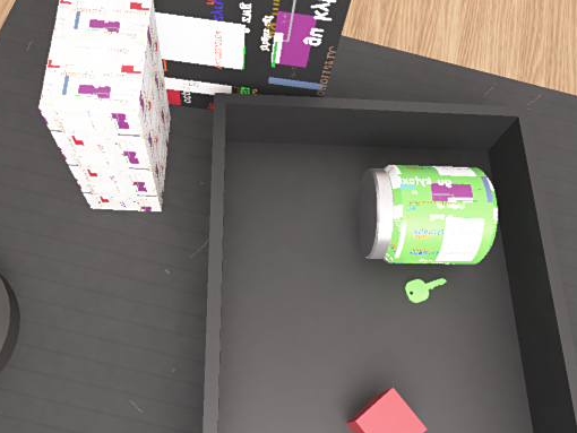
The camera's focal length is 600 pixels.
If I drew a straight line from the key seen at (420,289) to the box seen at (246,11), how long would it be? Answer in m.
about 0.296 m

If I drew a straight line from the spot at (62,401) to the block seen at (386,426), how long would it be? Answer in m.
about 0.267 m

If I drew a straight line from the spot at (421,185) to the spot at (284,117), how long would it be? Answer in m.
about 0.145 m

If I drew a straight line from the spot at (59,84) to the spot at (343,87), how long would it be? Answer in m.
about 0.325 m

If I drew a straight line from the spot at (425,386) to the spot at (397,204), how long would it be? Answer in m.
about 0.169 m

